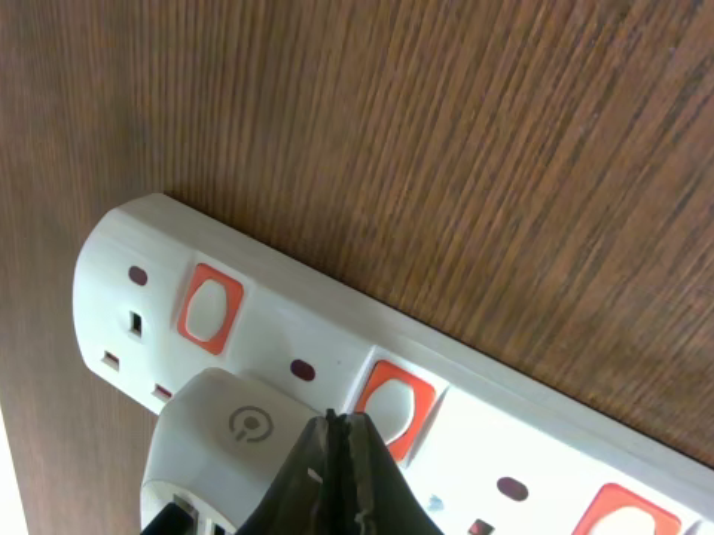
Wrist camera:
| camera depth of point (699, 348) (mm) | 103 |
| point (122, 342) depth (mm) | 147 |
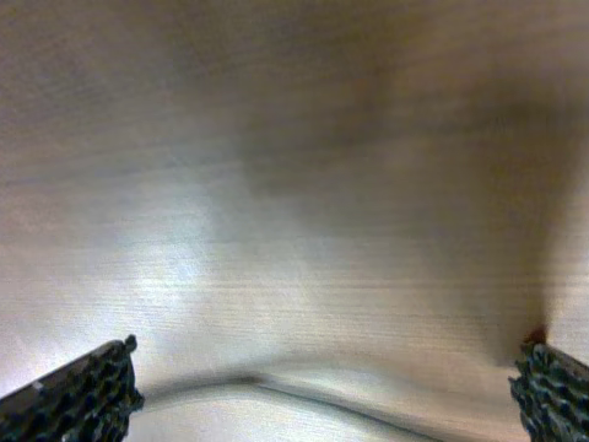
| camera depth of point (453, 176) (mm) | 80 |
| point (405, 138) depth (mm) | 81 |
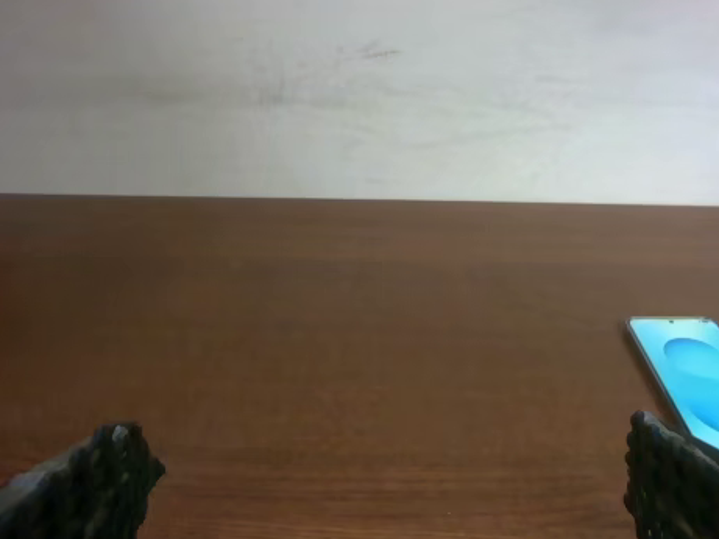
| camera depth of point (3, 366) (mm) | 379 |
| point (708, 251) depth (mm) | 488 |
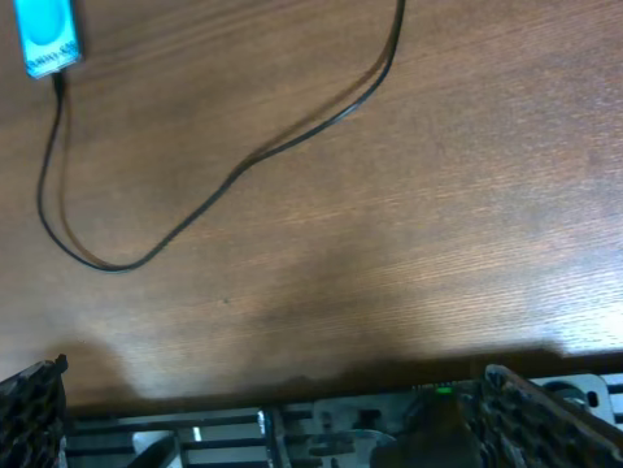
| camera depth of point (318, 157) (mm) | 353 |
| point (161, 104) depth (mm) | 380 |
